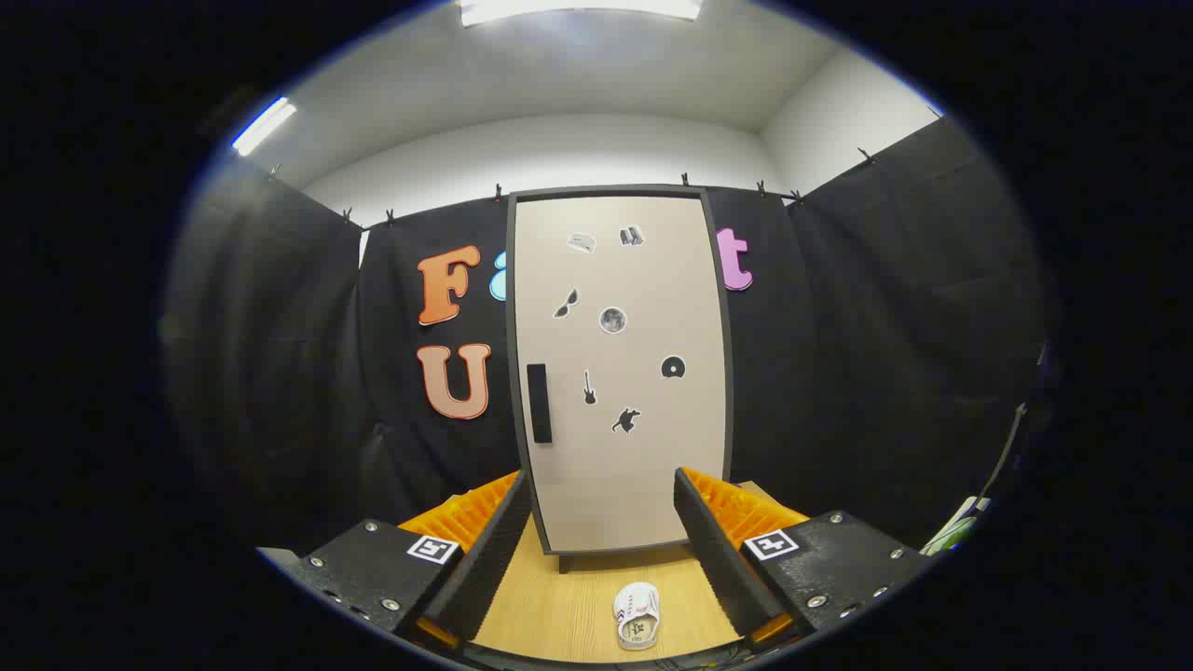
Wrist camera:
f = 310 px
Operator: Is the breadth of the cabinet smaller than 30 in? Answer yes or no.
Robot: Yes
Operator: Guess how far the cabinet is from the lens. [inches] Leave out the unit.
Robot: 18.8
